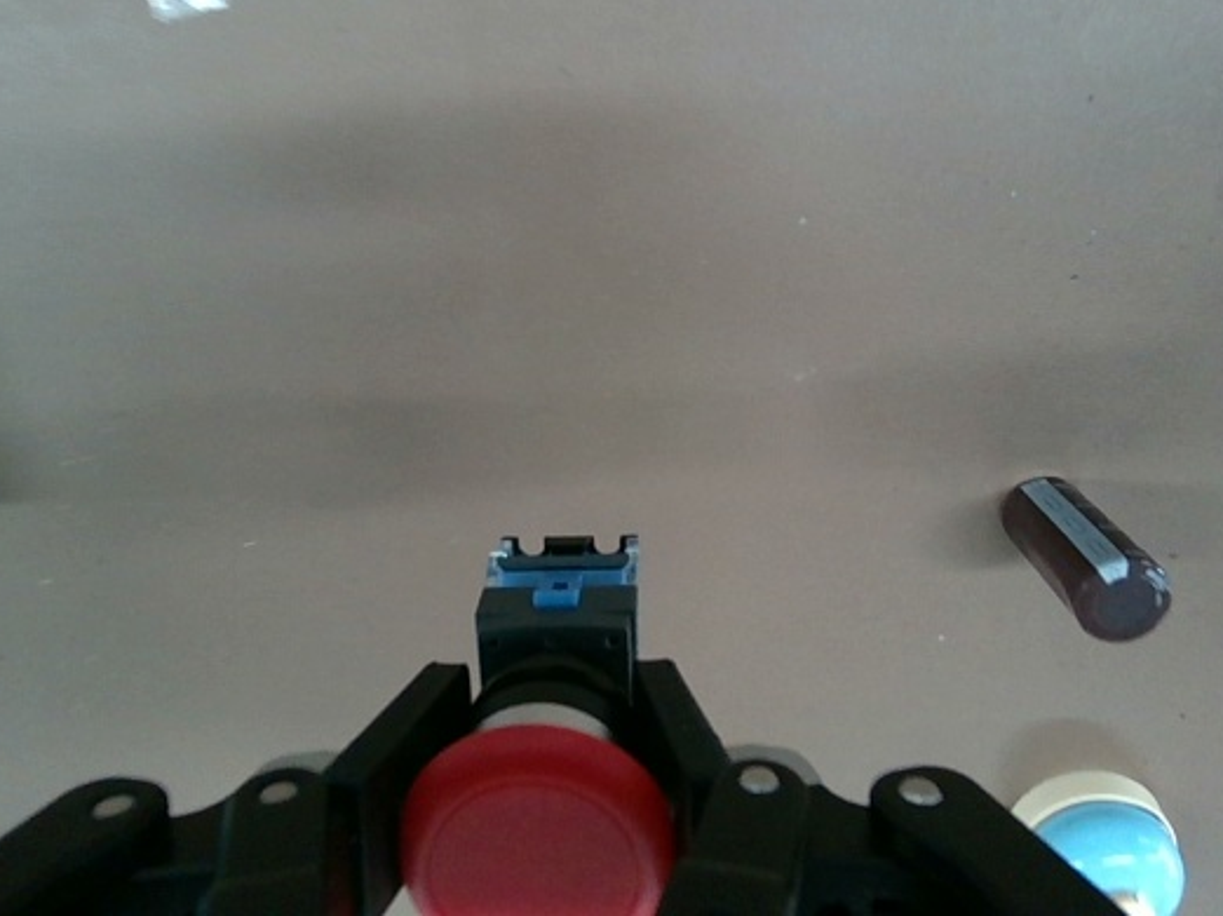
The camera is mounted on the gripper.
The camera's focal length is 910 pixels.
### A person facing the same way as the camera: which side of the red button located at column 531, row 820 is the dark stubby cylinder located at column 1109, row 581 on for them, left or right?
right

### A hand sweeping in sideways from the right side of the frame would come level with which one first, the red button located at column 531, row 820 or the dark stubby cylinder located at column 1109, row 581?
the dark stubby cylinder

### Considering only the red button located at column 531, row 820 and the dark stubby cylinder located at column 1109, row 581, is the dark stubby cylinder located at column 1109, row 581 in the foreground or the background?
the background

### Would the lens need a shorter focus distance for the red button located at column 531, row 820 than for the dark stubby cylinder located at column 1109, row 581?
yes

